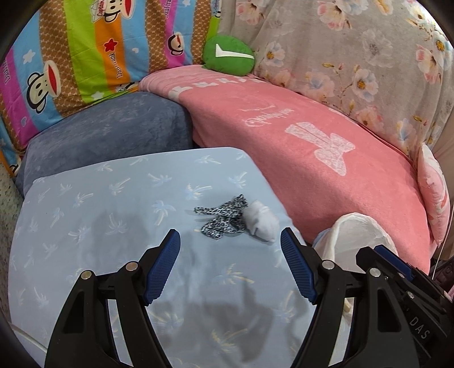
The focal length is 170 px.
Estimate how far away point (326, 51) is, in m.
0.623
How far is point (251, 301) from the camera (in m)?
0.204
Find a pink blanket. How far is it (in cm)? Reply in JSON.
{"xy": [326, 158], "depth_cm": 41.1}
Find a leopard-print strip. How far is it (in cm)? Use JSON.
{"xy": [224, 218], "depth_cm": 29.1}
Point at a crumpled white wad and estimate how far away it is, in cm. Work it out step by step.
Position in the image: (260, 224)
Endpoints: (250, 234), (273, 213)
Span in pixels = sqrt((273 - 250)^2 + (234 - 213)^2) = 31 px
Actual span: about 4.8 cm
Distance = focal length * actual span / span in pixels = 170 * 4.8 / 31 = 26.3 cm
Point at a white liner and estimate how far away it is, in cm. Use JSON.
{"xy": [355, 229], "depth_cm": 34.9}
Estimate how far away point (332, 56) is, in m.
0.620
